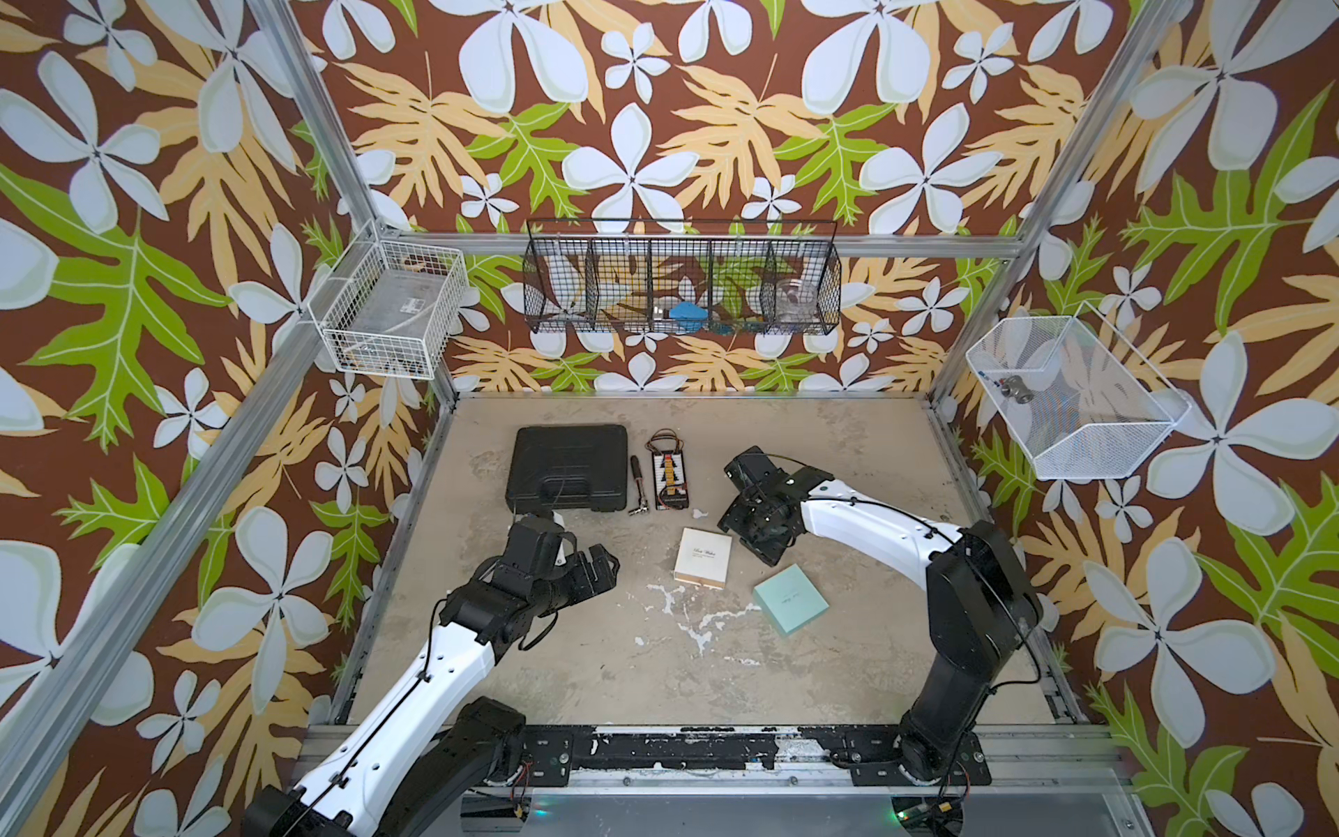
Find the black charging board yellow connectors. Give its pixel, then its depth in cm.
(671, 492), 104.0 cm
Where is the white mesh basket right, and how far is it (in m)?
(1081, 407), 0.830 m
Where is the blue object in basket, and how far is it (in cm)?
(689, 314), 96.6 cm
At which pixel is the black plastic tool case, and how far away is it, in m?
(559, 466), 1.033 m
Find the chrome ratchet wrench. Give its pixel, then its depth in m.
(637, 472), 1.079 m
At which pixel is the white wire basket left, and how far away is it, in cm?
(390, 309), 86.0 cm
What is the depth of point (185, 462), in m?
0.576
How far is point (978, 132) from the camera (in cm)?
82.0
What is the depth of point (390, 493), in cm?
102.7
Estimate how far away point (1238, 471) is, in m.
0.593
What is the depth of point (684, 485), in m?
1.055
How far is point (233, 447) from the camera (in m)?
0.607
